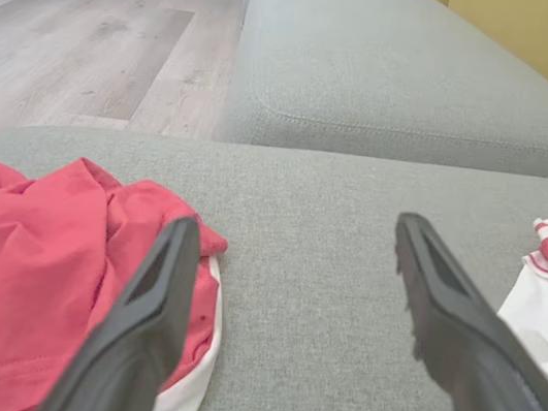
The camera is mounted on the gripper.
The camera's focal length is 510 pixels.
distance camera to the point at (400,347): 0.257 meters
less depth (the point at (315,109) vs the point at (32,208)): the point at (32,208)
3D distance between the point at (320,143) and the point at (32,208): 0.415 meters
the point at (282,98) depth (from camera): 0.636 meters
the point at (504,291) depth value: 0.298 meters
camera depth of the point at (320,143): 0.609 meters
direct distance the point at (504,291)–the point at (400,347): 0.087 meters
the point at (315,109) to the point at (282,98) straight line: 0.047 meters
